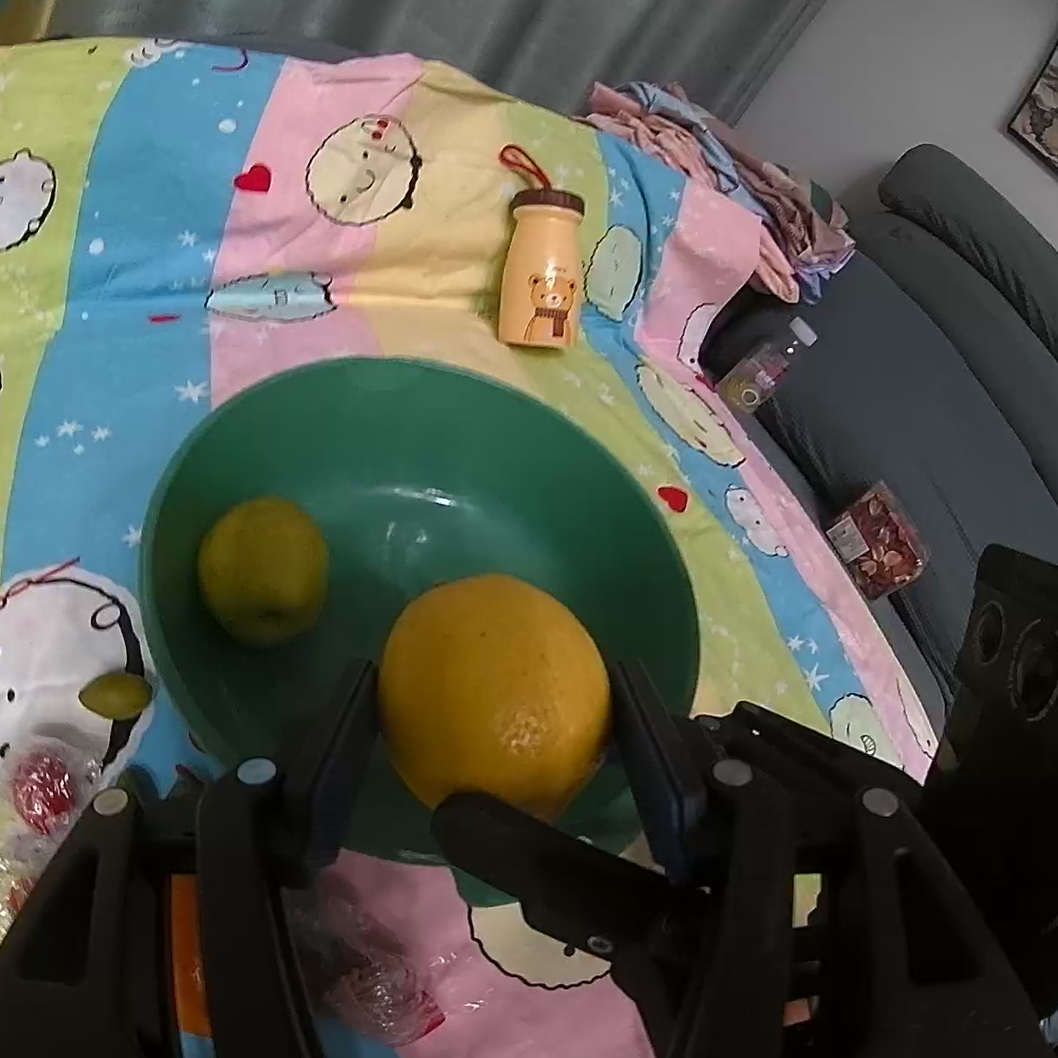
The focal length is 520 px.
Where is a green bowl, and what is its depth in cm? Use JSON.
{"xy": [431, 477], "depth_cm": 26.8}
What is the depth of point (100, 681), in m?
0.148
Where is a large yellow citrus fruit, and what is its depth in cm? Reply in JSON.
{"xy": [492, 691], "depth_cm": 9.4}
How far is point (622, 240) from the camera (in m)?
0.486
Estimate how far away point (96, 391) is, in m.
0.228
